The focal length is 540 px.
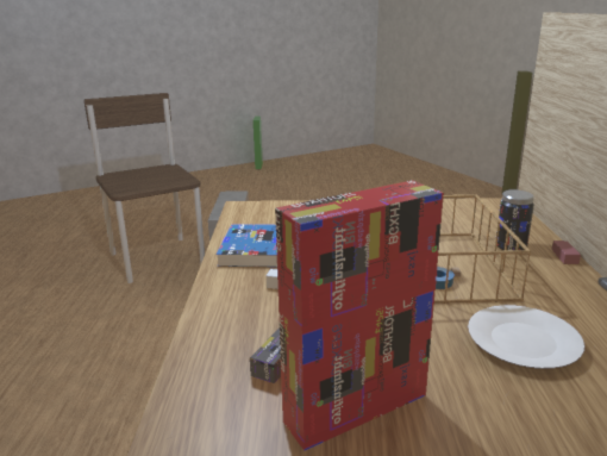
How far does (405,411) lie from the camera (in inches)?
29.35

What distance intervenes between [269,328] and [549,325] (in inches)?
19.06

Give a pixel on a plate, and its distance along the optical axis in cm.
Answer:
(526, 336), 89.7 cm

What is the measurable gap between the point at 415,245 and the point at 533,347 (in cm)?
36.0

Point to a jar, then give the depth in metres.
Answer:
[515,218], 1.173 metres

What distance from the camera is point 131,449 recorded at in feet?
2.287

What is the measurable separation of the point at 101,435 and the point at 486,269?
4.445 feet

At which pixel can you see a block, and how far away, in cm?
[565, 253], 114.7 cm

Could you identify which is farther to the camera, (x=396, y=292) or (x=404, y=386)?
(x=404, y=386)

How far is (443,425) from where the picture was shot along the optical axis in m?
0.718

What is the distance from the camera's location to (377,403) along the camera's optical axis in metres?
0.725

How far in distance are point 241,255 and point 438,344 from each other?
46.8cm

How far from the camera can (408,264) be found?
26.23 inches

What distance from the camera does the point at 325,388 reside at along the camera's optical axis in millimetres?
666

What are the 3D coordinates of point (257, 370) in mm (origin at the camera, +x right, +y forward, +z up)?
(-68, 813, -214)

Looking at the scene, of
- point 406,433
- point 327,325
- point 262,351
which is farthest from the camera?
point 262,351

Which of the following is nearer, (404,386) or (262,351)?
(404,386)

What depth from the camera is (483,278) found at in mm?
1100

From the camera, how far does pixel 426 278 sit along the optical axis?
691 millimetres

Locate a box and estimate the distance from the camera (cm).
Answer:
(355, 305), 64.4 cm

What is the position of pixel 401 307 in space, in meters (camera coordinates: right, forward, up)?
(0.126, 0.686, -0.102)
